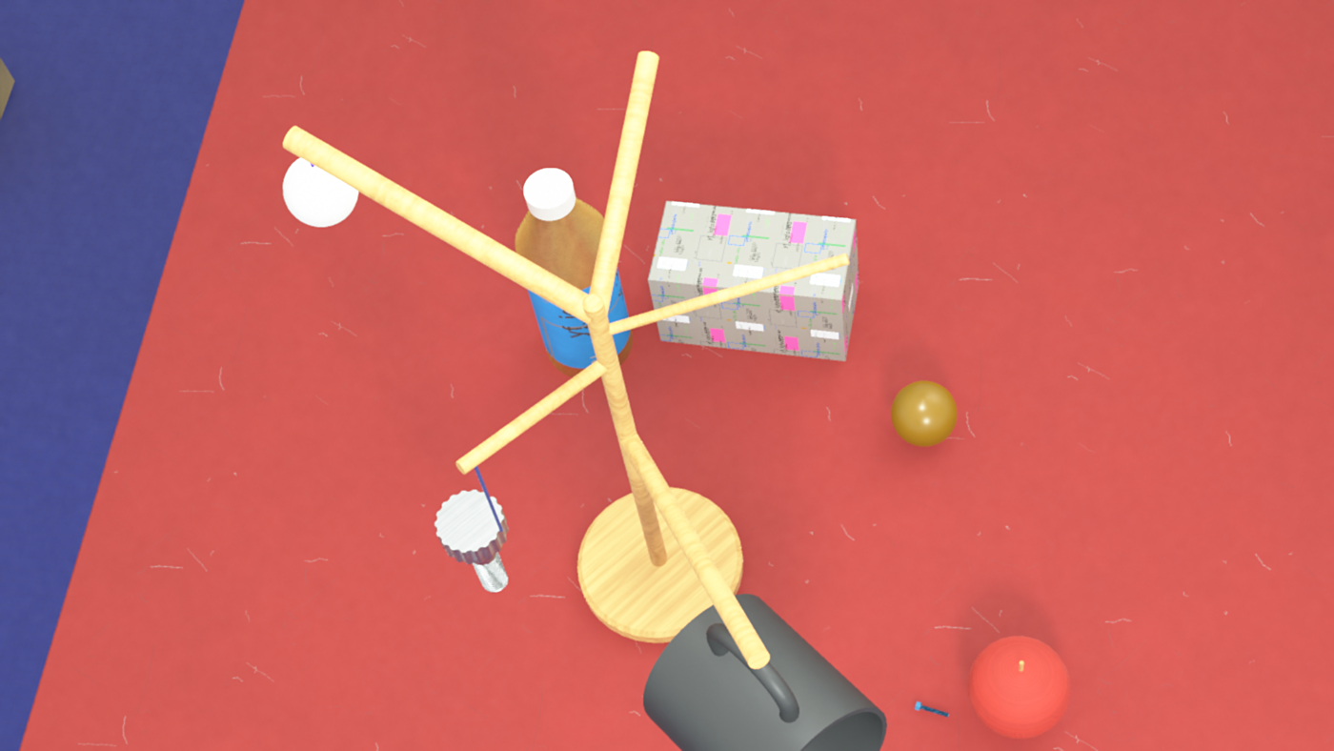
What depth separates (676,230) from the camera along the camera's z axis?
1.34 m

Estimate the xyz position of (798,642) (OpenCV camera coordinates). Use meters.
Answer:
(0.069, 0.141, 1.069)

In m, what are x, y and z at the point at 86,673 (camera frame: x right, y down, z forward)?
(-0.375, 0.192, 1.305)

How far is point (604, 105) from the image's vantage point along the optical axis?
1.50 metres

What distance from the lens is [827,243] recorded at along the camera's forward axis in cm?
131.7

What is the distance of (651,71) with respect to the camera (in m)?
1.07

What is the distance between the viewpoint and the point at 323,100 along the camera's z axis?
1.53m

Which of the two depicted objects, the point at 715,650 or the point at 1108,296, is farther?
the point at 1108,296

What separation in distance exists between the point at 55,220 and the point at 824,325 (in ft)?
5.00

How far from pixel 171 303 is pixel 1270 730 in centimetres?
79.8

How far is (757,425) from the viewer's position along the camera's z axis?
1.34 m

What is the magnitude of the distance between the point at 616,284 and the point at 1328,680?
0.50m

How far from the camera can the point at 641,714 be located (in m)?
1.25

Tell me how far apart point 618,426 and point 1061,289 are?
393 mm

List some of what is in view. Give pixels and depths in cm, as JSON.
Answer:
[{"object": "ball", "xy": [923, 414], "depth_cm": 129.0}]

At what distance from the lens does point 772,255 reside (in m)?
1.32

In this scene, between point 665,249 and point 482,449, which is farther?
point 665,249
